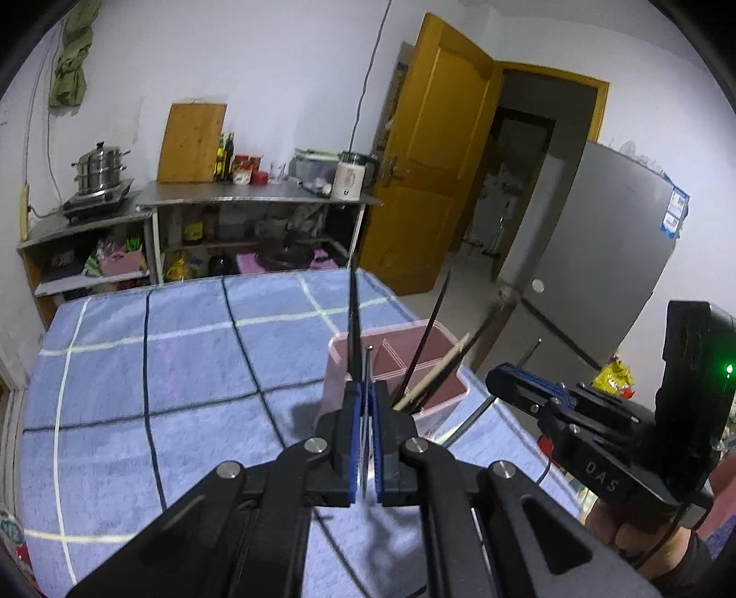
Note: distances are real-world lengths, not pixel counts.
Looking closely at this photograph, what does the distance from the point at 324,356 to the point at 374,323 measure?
0.139 m

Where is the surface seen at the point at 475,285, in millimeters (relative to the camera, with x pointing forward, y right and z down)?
(2736, 1144, -310)

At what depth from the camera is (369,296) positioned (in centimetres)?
61.9

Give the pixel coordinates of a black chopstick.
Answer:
(354, 318)

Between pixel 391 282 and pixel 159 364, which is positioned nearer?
pixel 159 364

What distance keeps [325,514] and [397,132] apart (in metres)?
1.591

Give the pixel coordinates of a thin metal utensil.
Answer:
[369,368]

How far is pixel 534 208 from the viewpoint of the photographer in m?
2.373

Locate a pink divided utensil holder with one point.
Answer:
[442,396]

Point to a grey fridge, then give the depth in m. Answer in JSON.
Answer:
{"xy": [598, 258], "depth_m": 0.773}

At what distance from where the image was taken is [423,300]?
85.98 inches

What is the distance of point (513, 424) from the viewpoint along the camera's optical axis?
404mm

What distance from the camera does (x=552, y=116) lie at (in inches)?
72.64

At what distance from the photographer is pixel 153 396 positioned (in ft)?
0.958

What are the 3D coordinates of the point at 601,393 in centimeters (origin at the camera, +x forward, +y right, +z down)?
(13.9, 16.5, 5.4)

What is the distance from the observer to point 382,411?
3.76 inches

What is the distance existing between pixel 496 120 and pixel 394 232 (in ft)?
8.131

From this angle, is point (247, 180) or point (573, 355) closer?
point (573, 355)

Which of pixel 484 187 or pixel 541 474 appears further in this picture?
pixel 484 187

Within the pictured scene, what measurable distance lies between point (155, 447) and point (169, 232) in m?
1.302

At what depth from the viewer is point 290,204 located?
1527mm
